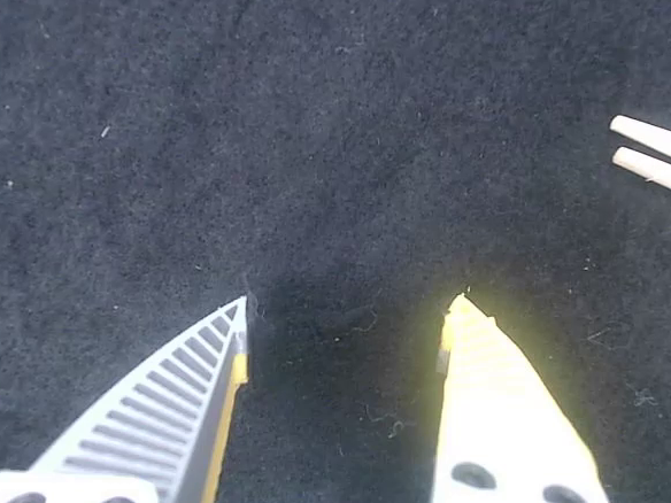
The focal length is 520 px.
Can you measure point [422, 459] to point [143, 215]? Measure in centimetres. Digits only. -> 9.5
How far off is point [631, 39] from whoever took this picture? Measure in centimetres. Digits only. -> 13.2
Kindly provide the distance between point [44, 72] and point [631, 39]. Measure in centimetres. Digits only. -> 14.3
